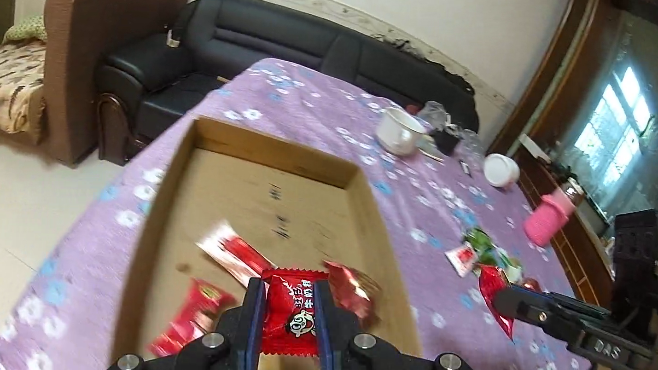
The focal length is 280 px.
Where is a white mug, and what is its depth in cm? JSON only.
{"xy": [400, 133], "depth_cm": 44.4}
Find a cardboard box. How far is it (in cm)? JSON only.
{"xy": [300, 203], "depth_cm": 29.8}
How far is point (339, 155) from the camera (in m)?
0.403
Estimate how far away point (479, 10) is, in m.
1.133
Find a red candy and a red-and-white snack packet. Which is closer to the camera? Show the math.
Red candy: pixel (288, 332), depth ~ 10.7 cm
Red-and-white snack packet: pixel (224, 245), depth ~ 20.7 cm
Depths: 10.7 < 20.7
Closer to the camera: red candy
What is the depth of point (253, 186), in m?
0.289
